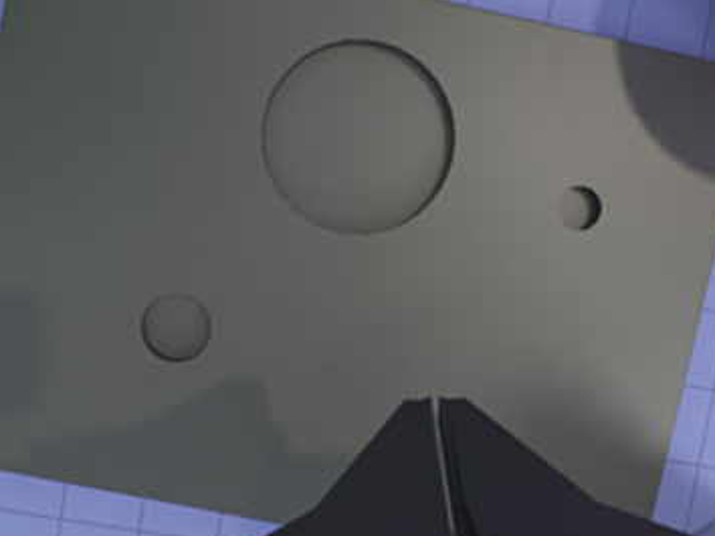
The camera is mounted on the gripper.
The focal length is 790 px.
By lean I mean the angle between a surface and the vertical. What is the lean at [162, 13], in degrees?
90°
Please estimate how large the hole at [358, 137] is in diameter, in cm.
5 centimeters
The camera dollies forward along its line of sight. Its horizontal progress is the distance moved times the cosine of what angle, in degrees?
86°
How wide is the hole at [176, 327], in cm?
2 centimeters
